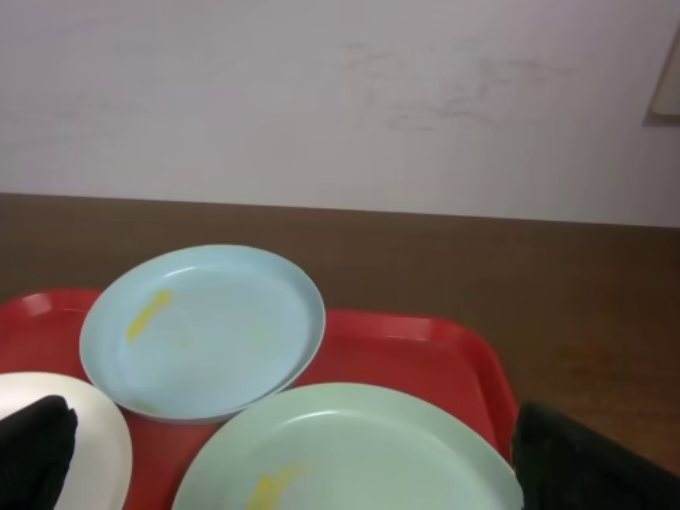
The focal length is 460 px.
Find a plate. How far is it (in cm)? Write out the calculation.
Pixel: (346, 446)
Edge pixels: (204, 446), (489, 446)
Size in pixels = 489 - 204 = 285 px
Physical size ≈ 16.5 cm
Distance = focal length * physical size / size in pixels = 460 * 16.5 / 285 = 26.6 cm
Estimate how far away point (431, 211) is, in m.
0.602
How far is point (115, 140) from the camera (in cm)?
61.3
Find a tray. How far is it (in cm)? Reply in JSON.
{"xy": [415, 354], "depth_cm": 36.4}
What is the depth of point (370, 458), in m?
0.275
